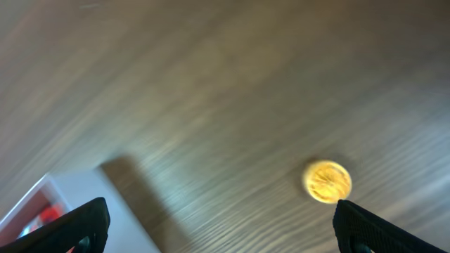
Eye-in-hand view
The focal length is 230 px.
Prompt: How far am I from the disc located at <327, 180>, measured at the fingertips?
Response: 226 mm, roughly.

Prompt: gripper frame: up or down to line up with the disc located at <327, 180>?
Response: You'd move down.

